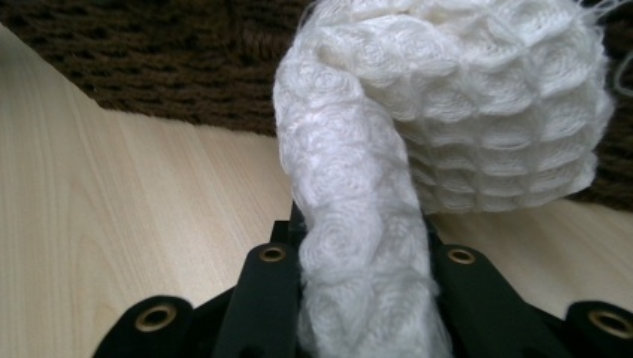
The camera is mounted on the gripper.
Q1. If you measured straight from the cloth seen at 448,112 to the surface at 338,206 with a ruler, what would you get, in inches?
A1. My estimate is 1.4 in.

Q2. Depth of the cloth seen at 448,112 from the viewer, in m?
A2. Roughly 0.075 m.

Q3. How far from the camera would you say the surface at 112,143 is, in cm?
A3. Roughly 20.6 cm.

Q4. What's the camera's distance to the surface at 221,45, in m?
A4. Close to 0.128 m.

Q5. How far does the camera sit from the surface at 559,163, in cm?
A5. I'd estimate 7.9 cm.

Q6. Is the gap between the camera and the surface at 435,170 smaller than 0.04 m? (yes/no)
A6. No.

